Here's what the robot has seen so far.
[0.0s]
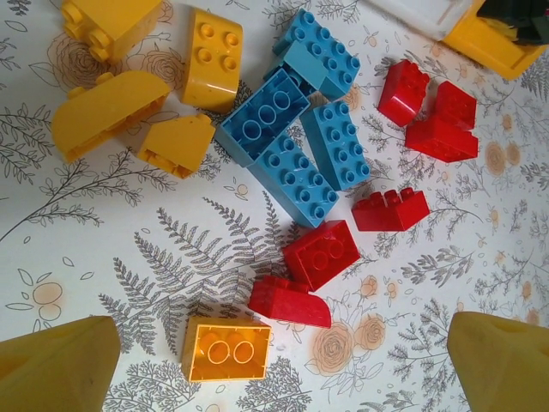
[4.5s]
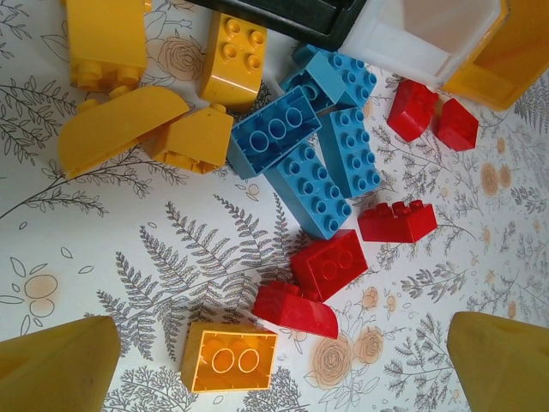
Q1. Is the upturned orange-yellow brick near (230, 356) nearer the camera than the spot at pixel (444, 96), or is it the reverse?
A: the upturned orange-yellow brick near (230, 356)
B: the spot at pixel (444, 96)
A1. A

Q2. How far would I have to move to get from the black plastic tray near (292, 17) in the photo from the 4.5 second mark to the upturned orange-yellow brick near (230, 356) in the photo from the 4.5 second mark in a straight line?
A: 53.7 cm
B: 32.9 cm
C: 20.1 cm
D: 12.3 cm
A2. C

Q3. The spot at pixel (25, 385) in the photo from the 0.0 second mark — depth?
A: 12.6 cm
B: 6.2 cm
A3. B

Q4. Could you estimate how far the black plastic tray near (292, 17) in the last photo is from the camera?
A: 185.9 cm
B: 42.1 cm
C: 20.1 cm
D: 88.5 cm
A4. C

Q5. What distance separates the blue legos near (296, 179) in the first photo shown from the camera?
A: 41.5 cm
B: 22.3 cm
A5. B

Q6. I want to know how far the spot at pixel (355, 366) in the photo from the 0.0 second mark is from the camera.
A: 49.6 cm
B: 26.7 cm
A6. B

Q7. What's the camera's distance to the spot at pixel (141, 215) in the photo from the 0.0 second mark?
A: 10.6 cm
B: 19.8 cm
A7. B

